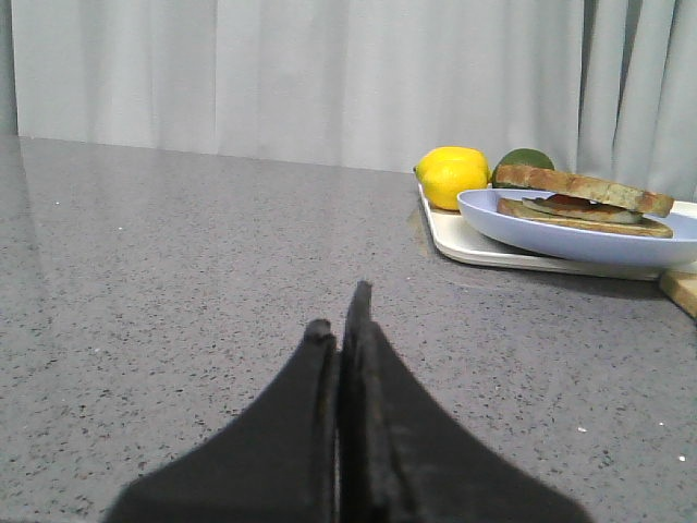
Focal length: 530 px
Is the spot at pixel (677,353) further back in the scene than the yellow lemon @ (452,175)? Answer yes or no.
No
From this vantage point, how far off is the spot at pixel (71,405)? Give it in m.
The camera is 0.249 m from the spot at pixel (71,405).
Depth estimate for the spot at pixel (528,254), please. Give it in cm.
Estimated at 46.8 cm.
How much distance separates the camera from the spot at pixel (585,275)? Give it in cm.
Somewhere near 45.0 cm.
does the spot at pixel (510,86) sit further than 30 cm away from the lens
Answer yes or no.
Yes
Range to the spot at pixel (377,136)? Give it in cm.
The camera is 77.3 cm from the spot at pixel (377,136).
